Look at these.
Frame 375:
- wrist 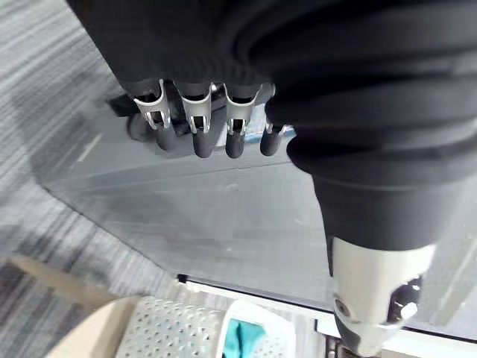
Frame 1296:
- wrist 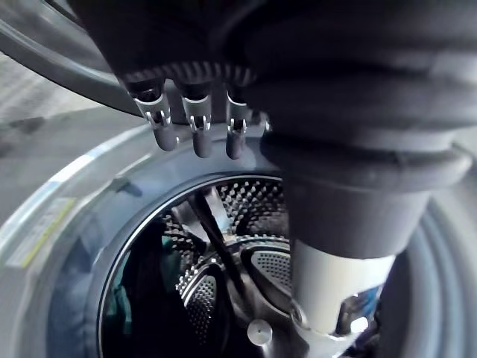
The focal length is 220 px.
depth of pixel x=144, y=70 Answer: ~0.080 m.
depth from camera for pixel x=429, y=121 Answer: ~0.055 m.
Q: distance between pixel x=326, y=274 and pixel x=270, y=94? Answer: ~0.056 m.
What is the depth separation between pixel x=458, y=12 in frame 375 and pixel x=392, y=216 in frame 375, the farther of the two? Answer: ~0.039 m.
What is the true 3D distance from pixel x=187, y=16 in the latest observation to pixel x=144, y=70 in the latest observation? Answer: ~0.033 m.
